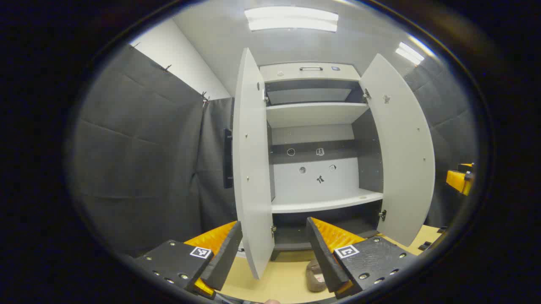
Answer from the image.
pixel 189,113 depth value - 1.114 m
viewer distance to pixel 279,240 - 0.538 m
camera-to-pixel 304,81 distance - 0.573 m
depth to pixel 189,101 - 1.110 m
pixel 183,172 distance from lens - 1.000 m
